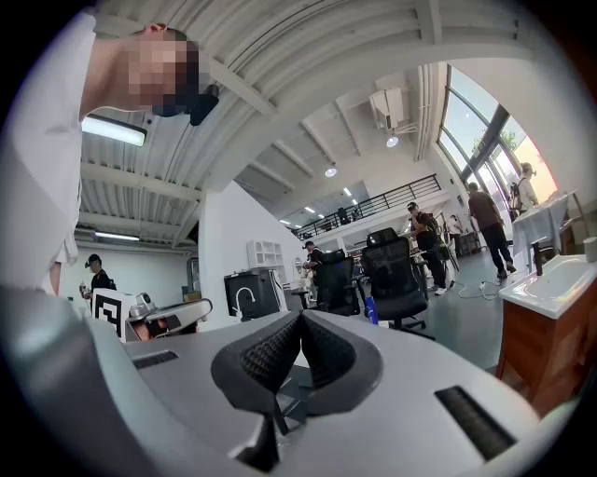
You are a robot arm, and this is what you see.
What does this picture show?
A fisheye view from a gripper shows its dark jaws in front of a bright, high-ceilinged room with several people, black office chairs and a white sink on a wooden cabinet.

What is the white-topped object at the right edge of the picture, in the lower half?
It is a white sink on a reddish-brown wooden cabinet.

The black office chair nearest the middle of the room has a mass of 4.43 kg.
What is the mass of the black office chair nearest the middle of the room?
The chair has a mass of 4.43 kg.

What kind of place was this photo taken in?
A large indoor workspace

How much more distant from the viewpoint is the spot at <291, 206> than the spot at <199, 240>? Answer in a sentence.
The spot at <291, 206> sits 20.6 ft further back.

Estimate how far from the lens the blue bottle at <372, 310> is. Tell me briefly.
2.1 ft.

